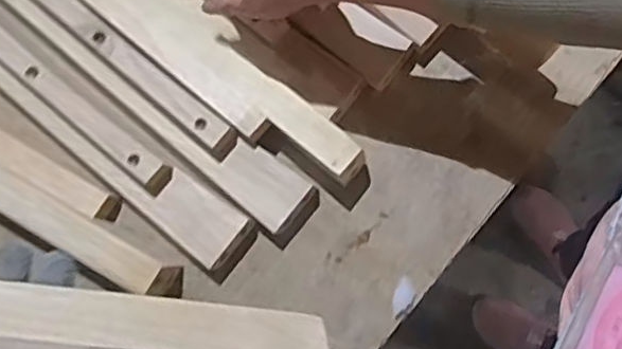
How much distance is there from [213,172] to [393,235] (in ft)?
0.495

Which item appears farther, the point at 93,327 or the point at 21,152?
the point at 21,152

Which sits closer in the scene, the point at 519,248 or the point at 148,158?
the point at 148,158

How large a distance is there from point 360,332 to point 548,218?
808 mm

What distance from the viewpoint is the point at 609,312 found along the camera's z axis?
0.251 meters

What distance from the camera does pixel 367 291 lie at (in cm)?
53.5

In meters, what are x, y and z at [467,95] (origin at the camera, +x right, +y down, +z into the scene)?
(0.132, -0.066, 0.533)

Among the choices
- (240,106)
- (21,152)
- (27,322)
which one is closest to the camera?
(27,322)

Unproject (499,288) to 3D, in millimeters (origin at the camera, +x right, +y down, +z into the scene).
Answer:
(382, 231, 1302)

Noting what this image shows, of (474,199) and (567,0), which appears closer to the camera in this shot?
(567,0)

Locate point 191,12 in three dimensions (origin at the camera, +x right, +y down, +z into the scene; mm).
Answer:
(-95, -134, 550)

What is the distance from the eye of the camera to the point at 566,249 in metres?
1.201

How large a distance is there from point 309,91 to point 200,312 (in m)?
0.228

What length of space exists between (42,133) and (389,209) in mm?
290

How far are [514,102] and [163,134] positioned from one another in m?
0.286

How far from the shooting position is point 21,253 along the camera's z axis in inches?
13.33

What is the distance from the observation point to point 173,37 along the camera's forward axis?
0.544m

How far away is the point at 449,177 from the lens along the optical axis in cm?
53.0

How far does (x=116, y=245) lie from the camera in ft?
1.736

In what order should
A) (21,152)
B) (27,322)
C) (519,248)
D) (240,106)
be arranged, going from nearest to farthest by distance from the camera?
(27,322)
(240,106)
(21,152)
(519,248)

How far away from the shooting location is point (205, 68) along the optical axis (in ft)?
1.755

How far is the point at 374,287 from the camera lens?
1.755 ft

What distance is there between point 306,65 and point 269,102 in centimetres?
4.5
